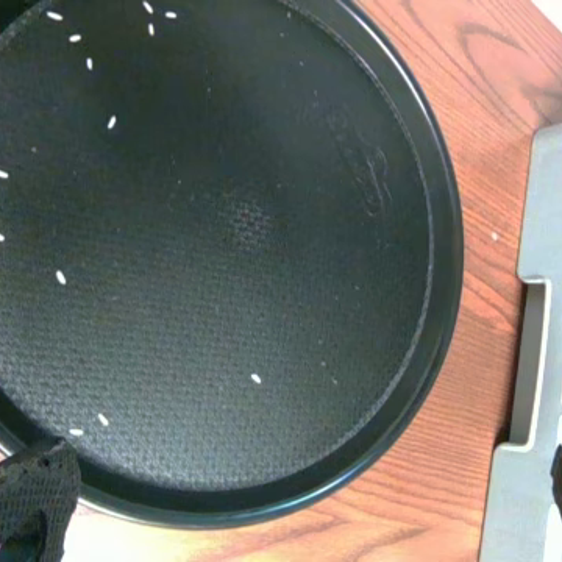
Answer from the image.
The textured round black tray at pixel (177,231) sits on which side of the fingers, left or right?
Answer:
left
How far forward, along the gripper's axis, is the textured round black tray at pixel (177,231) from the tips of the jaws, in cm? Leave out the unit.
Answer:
21.2
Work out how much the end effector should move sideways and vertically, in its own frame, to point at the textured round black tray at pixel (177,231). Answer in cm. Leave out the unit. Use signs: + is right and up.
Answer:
[-8.3, -3.3]
